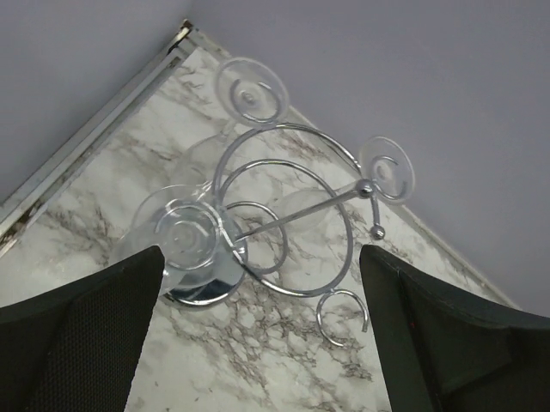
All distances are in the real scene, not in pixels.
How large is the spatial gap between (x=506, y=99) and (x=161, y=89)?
505 millimetres

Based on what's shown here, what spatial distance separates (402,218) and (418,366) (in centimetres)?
67.0

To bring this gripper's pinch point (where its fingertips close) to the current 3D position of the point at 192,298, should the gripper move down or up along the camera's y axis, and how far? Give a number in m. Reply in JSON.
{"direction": "down", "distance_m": 0.094}

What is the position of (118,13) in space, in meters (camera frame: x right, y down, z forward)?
(-0.167, -0.206, 0.347)

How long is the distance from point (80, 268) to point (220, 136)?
271 millimetres

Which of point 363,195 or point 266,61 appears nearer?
point 363,195

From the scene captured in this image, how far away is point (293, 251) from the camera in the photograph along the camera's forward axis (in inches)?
21.66

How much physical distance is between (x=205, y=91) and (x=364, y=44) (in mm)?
256

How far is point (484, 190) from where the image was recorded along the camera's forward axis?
623 millimetres

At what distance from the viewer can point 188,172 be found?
48.7cm

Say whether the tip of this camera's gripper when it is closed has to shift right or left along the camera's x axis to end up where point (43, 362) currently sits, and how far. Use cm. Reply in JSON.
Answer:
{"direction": "left", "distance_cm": 4.4}

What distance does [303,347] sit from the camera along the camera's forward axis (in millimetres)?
513

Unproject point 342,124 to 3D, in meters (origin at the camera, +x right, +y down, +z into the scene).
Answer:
(0.121, -0.163, 0.633)

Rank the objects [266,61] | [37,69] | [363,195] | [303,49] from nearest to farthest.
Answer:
1. [363,195]
2. [37,69]
3. [303,49]
4. [266,61]

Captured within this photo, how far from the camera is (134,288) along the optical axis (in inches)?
4.64

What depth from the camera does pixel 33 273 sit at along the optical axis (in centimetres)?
36.4

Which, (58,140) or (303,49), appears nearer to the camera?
(58,140)

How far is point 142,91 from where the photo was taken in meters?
0.50

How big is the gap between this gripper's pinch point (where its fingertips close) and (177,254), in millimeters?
92

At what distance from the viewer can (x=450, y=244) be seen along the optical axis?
0.78m

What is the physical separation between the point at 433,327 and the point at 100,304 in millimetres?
90

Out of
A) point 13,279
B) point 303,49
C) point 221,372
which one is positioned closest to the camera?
point 13,279

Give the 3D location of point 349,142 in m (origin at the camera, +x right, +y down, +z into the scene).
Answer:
(0.140, -0.134, 0.665)

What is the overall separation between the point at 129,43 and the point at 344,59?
31.2cm

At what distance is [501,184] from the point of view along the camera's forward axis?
0.60m

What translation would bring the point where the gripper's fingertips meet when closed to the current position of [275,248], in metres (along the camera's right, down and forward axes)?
(0.003, 0.041, 0.385)

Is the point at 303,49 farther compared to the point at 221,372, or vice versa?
the point at 303,49
